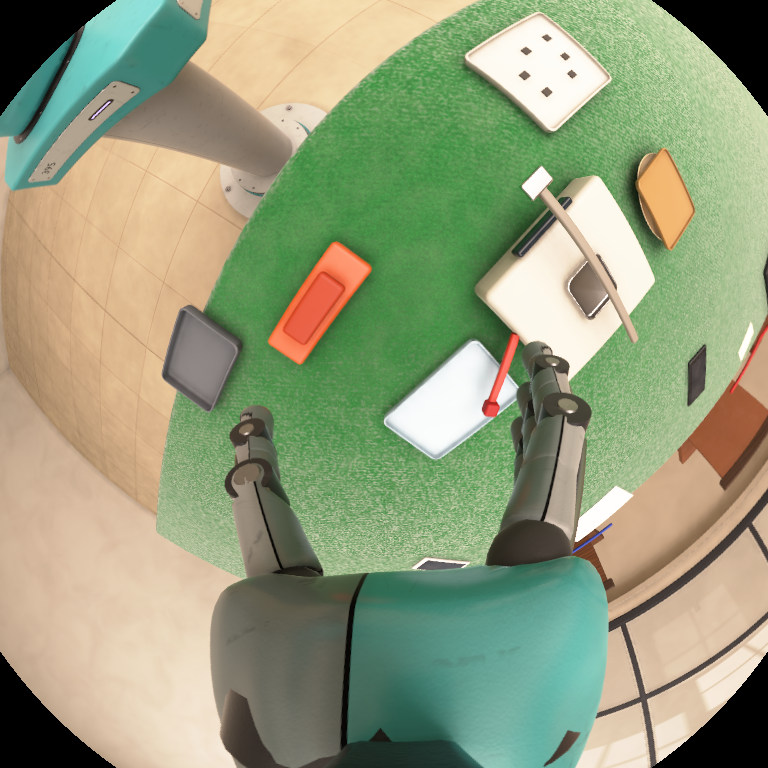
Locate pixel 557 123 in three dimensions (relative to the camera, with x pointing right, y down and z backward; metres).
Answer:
(0.194, -0.291, -0.174)

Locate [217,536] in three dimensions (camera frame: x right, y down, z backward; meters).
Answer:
(-0.449, 0.411, -0.591)

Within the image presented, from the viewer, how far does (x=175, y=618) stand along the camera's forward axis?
4.586 feet

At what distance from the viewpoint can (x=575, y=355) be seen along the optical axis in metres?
0.272

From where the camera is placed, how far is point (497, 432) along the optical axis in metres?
0.390

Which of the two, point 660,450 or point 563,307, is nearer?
point 563,307

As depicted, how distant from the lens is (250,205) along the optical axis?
2.592 ft

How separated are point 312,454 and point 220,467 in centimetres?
19.7

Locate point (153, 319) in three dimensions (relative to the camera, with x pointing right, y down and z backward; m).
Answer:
(-1.130, -0.316, -1.034)

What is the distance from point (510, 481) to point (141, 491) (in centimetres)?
293.9

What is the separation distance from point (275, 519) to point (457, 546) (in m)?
0.637

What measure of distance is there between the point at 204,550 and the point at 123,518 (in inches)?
93.53

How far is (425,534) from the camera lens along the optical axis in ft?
1.743

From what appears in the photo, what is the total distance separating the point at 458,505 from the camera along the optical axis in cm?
47.9

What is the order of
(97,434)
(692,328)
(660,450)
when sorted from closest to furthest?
1. (692,328)
2. (660,450)
3. (97,434)

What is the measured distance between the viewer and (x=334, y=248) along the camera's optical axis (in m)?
0.254

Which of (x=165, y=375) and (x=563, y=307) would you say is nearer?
(x=563, y=307)

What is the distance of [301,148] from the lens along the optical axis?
21.3 centimetres

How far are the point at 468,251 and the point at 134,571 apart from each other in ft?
10.623

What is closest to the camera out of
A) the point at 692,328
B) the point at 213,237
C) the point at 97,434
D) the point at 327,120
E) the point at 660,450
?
the point at 327,120

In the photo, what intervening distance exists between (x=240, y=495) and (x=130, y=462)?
2.624 m

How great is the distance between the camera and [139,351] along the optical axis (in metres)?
1.117

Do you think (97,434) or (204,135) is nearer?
(204,135)
